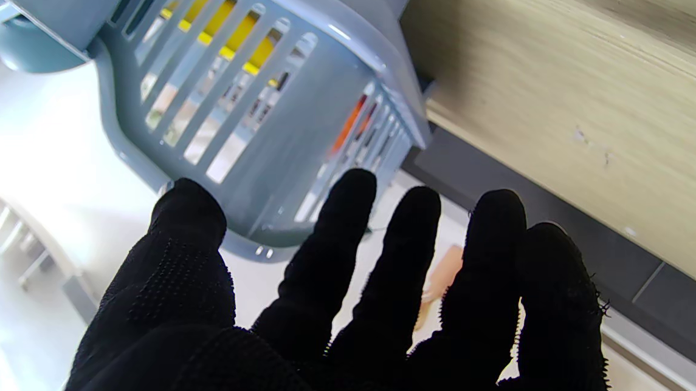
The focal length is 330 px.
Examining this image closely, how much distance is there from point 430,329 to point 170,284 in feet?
1.820

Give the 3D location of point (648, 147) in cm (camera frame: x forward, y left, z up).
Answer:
(22.1, -20.0, 3.2)

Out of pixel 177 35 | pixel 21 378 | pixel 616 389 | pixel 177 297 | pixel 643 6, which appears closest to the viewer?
pixel 177 297

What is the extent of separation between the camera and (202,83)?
201 millimetres

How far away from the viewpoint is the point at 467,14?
213 millimetres

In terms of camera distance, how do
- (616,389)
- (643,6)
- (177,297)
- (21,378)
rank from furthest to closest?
(21,378)
(616,389)
(643,6)
(177,297)

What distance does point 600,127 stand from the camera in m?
0.236

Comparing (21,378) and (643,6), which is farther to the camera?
(21,378)

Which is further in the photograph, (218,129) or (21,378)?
(21,378)

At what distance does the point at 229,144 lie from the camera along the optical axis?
0.626 feet

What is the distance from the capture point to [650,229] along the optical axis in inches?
14.22

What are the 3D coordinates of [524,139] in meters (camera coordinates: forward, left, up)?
(0.354, -0.187, 0.060)

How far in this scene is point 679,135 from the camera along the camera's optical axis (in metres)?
0.191

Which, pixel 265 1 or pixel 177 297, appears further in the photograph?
pixel 265 1

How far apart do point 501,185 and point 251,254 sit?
18.40 inches

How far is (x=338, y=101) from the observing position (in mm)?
194

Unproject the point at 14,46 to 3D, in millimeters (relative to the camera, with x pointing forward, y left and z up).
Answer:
(269, 280, 125)

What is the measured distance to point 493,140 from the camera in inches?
17.03

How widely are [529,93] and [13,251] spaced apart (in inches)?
46.35

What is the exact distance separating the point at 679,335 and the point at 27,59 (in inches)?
31.20

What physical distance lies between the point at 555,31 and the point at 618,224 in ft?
1.155

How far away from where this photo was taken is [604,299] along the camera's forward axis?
47.8 centimetres
